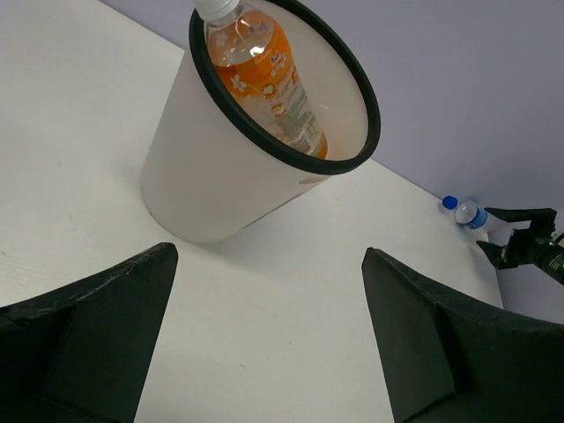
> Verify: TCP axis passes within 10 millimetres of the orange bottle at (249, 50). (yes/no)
No
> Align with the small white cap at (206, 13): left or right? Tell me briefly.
Left, that's it.
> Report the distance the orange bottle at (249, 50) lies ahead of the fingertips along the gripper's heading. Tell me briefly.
Close to 158 millimetres.
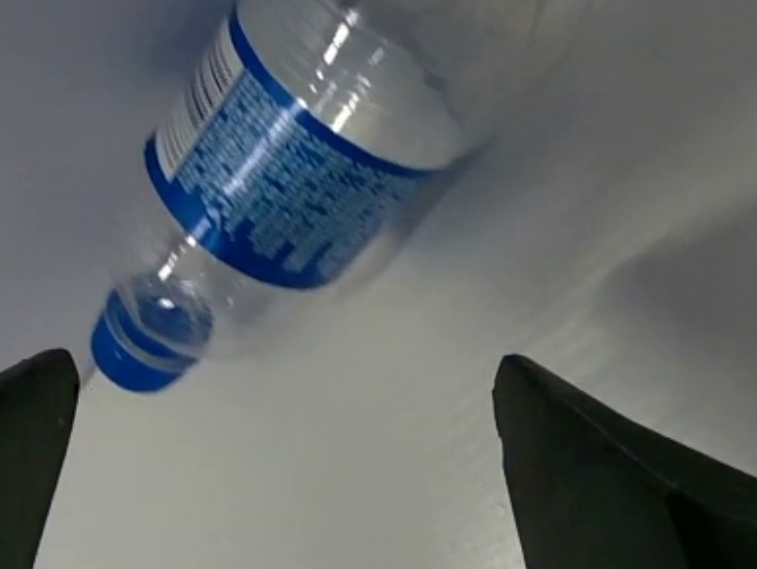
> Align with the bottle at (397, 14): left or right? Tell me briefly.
Right, that's it.
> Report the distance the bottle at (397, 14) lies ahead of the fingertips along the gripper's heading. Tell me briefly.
Close to 53 millimetres.
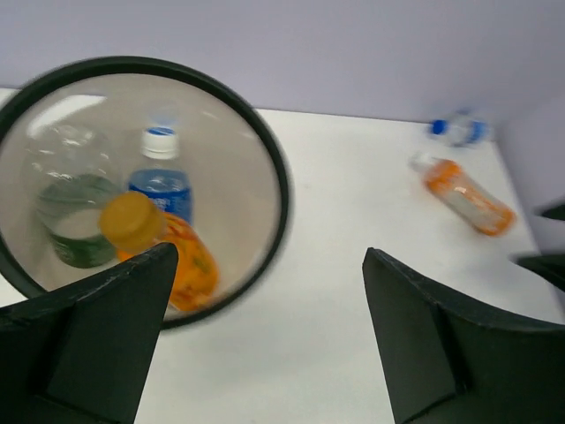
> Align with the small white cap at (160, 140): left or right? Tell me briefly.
Left, that's it.
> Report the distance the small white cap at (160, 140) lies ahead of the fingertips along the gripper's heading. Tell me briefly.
Close to 161 millimetres.
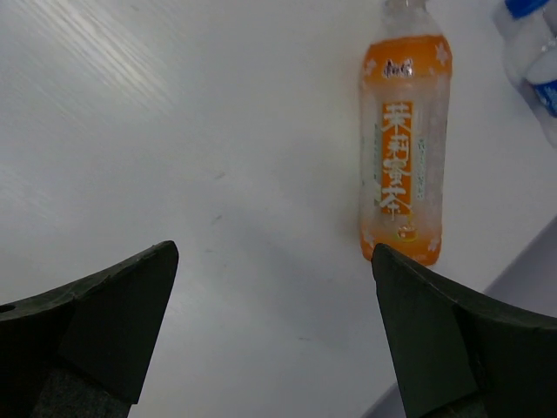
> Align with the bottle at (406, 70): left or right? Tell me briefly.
Right, that's it.
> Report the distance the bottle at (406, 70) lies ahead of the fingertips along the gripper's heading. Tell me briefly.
Close to 141 millimetres.
